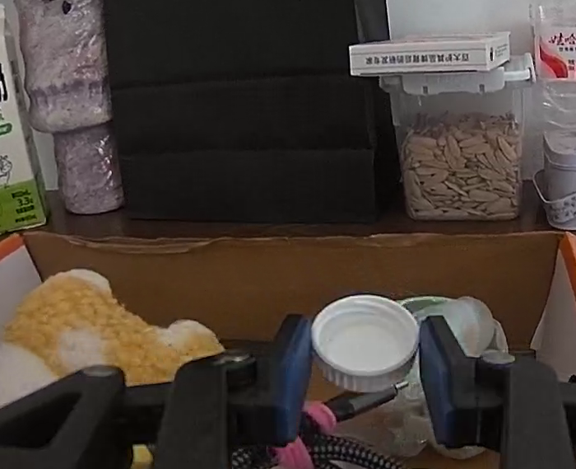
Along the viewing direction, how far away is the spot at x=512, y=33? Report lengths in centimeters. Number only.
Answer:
52
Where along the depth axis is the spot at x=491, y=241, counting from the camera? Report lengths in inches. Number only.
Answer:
11
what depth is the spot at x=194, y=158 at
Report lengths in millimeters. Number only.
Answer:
556
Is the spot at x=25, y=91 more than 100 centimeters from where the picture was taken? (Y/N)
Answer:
N
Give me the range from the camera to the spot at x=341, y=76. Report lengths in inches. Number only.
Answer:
19
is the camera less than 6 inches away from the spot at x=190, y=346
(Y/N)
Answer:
N
